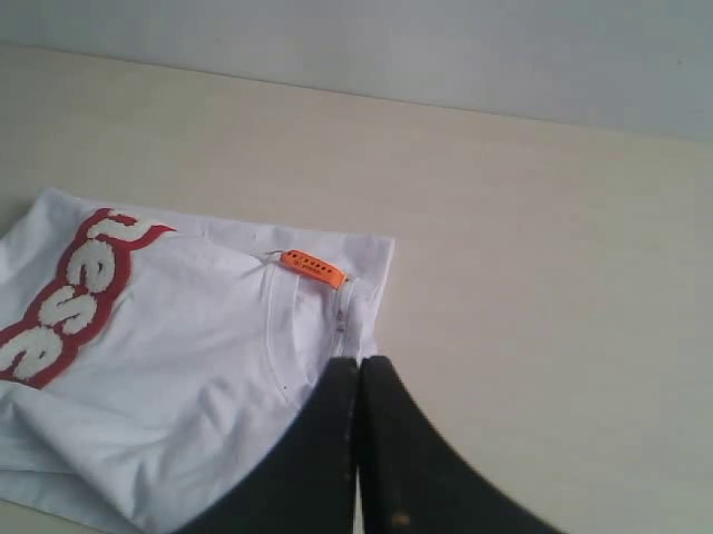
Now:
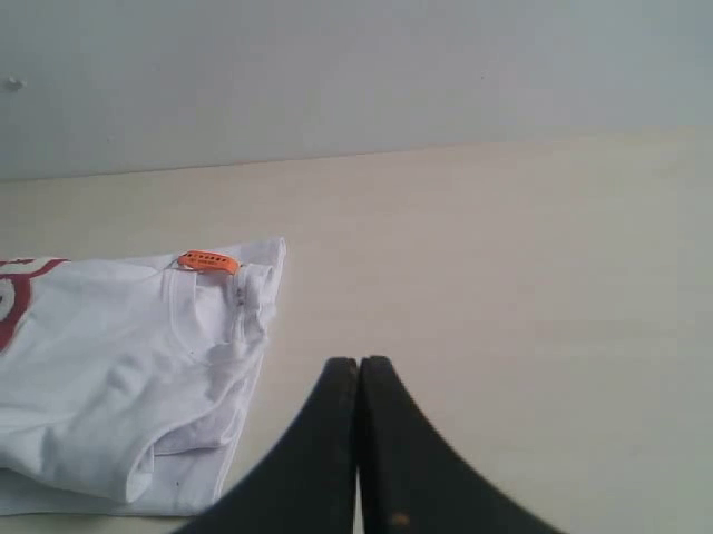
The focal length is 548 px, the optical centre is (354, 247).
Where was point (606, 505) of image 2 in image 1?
out of view
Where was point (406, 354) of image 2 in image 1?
[507, 445]
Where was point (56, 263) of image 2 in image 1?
[158, 232]
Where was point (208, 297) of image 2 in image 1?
[308, 309]
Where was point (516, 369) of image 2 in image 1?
[626, 506]
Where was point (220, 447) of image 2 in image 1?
hidden
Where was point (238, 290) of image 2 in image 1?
[340, 313]
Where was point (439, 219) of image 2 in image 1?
[573, 252]
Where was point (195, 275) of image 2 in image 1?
[297, 278]
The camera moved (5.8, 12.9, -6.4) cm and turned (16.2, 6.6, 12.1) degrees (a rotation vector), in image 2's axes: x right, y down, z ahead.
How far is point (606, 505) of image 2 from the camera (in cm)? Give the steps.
Match in image 1: out of view, so can't triangulate
Depth by eye ≈ 28.0 cm
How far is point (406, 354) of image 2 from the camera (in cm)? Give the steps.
Match in image 1: (507, 445)
Lens distortion: small
Without the rotation = (507, 445) rotated by (-16.2, -6.6, -12.1) degrees = (518, 597)
Shift in y = 597 − 354 = 243 px
Pixels from centre = 597 − 247 = 350 px
Depth = (focal length × move down − pixels from centre × move ahead) / shift = (548 × 12.9 − 350 × (-6.4)) / 243 = (7069.2 − (-2240)) / 243 = 9309.2 / 243 = 38.3 cm
